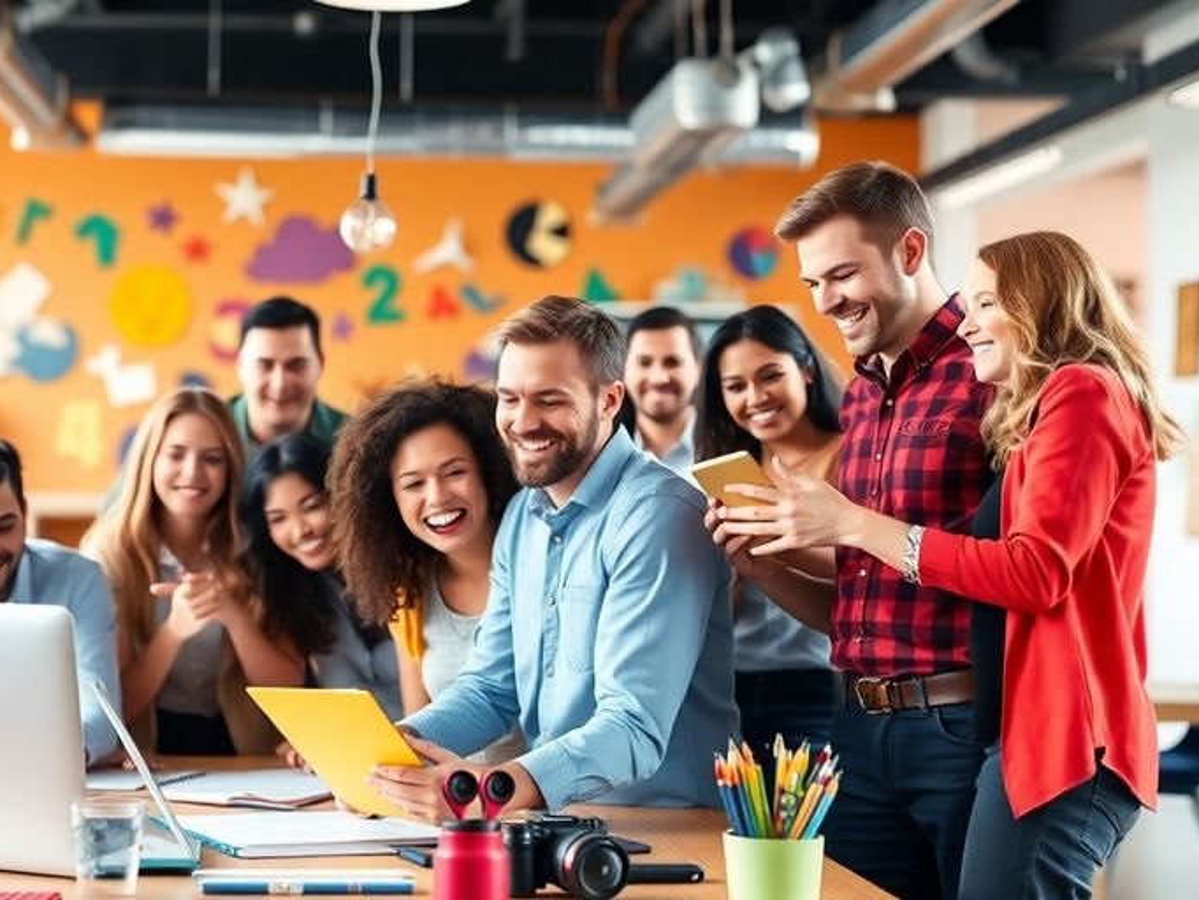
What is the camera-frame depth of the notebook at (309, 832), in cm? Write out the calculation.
Edges: (190, 837), (437, 830)
Actual size across the view ≈ 32.5 cm
Apparent size = √((437 − 190)² + (837 − 830)²) = 247 px
Focal length ≈ 1950 px
Depth = focal length × actual size / apparent size = 1950 × 32.5 / 247 = 256.6 cm
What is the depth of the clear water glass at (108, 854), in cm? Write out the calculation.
Edges: (108, 798), (108, 899)
Actual size across the view ≈ 11.5 cm
Apparent size = 899 − 798 = 101 px
Depth = focal length × actual size / apparent size = 1950 × 11.5 / 101 = 222.0 cm
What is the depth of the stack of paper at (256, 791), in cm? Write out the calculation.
Edges: (162, 789), (329, 789)
Actual size across the view ≈ 26.0 cm
Apparent size = 329 − 162 = 167 px
Depth = focal length × actual size / apparent size = 1950 × 26.0 / 167 = 303.6 cm
